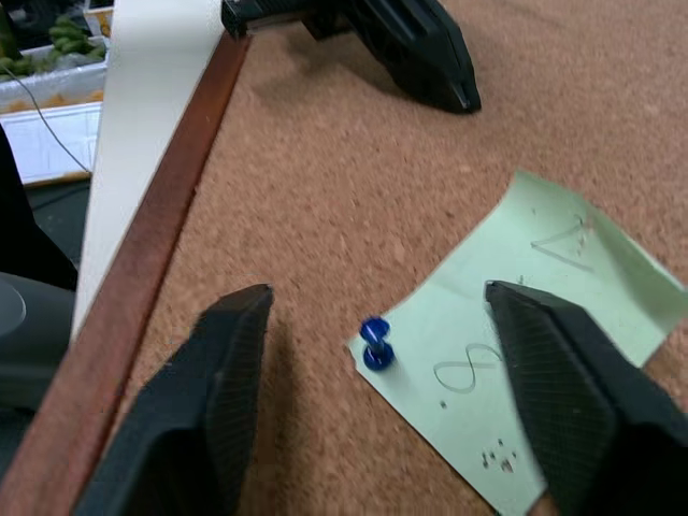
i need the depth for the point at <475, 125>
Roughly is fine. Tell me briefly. The camera depth at the point at <475, 125> is 17 centimetres.
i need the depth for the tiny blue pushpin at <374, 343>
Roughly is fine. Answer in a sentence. The camera depth at the tiny blue pushpin at <374, 343> is 10 centimetres.
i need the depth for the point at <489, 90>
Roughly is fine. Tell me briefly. The camera depth at the point at <489, 90> is 18 centimetres.
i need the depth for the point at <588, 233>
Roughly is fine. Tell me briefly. The camera depth at the point at <588, 233> is 12 centimetres.
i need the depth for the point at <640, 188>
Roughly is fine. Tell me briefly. The camera depth at the point at <640, 188> is 14 centimetres.
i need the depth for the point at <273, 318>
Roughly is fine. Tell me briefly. The camera depth at the point at <273, 318> is 11 centimetres.
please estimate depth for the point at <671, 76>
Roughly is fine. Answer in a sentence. The camera sees the point at <671, 76> at a depth of 18 centimetres.
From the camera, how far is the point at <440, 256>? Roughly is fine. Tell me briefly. The camera depth at the point at <440, 256> is 12 centimetres.
